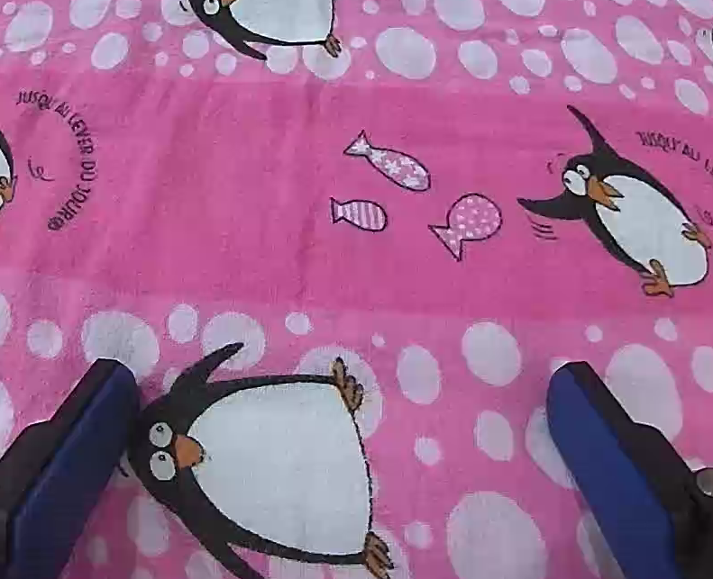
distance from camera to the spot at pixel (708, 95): 15.0 centimetres
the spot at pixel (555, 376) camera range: 10.8 centimetres
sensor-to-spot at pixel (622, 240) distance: 13.1 centimetres
